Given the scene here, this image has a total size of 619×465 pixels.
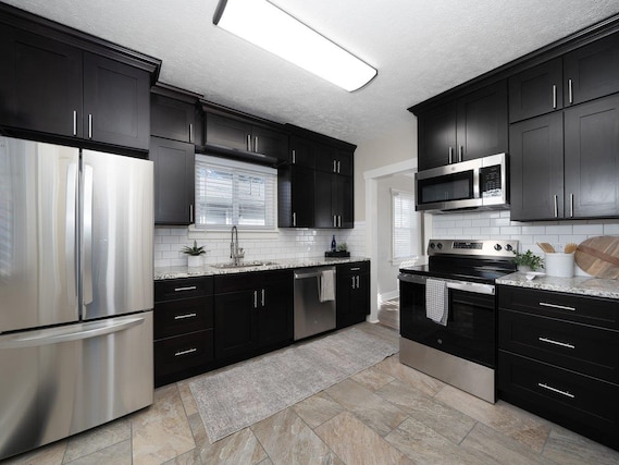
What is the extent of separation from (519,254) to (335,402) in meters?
2.08

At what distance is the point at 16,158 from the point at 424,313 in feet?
10.3

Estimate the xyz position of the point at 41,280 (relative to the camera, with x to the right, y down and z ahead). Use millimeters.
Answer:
(-1591, 283, 1536)

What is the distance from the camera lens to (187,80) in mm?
2419

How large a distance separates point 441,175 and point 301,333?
2.29 metres

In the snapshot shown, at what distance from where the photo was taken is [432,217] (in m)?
3.18

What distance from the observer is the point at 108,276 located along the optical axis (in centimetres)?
173

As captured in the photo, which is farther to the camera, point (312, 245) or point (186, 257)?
point (312, 245)

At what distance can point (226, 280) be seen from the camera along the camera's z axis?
2550mm

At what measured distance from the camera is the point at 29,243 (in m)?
1.49

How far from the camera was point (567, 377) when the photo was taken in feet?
5.70

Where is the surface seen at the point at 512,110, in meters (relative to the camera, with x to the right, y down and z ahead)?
(1.73, -1.04, 2.29)

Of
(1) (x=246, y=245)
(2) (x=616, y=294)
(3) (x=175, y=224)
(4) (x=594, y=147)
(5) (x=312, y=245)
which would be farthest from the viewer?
(5) (x=312, y=245)

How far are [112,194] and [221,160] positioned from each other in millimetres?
1607

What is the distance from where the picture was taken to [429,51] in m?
2.08

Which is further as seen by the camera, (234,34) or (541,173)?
(541,173)

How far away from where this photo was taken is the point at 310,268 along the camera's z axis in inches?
126

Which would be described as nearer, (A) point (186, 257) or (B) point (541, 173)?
(B) point (541, 173)

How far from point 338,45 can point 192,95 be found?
1.48m

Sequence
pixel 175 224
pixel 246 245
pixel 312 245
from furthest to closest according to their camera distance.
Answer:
pixel 312 245 → pixel 246 245 → pixel 175 224

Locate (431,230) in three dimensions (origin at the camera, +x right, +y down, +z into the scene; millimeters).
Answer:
(1452, -27, 3208)

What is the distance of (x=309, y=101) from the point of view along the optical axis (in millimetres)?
2838

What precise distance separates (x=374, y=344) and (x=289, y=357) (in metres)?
1.02
